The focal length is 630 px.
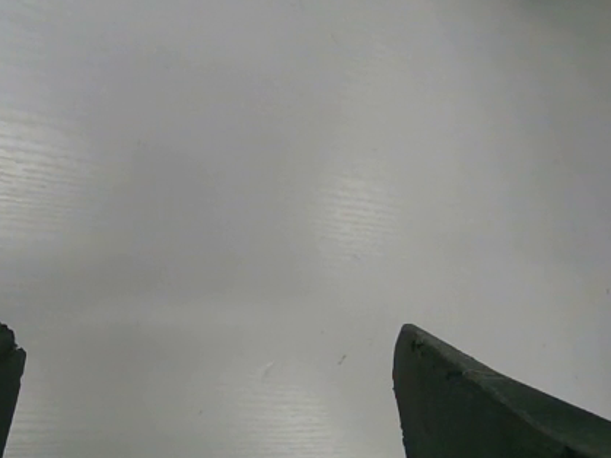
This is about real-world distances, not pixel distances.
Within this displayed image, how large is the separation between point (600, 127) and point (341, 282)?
0.220 m

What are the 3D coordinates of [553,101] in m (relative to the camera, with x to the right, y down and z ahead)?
(0.146, -0.075, 0.403)

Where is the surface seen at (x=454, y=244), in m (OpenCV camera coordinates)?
(0.080, 0.009, 0.358)

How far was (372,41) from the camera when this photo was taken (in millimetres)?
325

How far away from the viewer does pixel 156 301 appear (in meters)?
0.261

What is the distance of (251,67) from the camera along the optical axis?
286mm

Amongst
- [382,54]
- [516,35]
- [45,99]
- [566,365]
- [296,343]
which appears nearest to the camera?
[45,99]

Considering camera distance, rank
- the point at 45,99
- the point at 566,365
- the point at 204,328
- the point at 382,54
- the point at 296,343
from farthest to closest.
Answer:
the point at 566,365
the point at 382,54
the point at 296,343
the point at 204,328
the point at 45,99

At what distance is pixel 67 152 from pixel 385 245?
6.51 inches

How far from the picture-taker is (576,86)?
16.30 inches

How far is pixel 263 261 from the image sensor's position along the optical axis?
0.952 ft

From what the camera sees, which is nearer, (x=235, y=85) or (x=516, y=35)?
(x=235, y=85)

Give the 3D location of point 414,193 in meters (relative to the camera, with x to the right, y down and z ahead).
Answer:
(0.056, -0.018, 0.341)

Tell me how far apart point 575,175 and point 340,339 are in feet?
0.650

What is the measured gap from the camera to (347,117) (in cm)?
31.7

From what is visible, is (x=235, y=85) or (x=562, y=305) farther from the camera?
(x=562, y=305)

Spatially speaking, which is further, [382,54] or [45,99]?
[382,54]

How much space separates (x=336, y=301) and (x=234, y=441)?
3.27 inches

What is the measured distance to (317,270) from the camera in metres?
0.307

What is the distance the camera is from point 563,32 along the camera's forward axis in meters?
0.407

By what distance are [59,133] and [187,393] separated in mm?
122

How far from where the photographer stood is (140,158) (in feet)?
0.843

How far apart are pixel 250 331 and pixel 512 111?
0.674 ft
